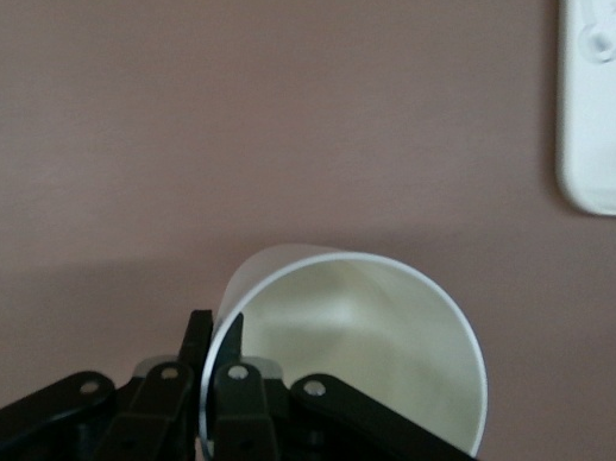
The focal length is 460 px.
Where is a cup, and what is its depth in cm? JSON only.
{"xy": [357, 317], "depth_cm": 18.8}
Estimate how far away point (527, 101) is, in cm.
34.3
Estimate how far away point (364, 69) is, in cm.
32.4
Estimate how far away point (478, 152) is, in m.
0.335
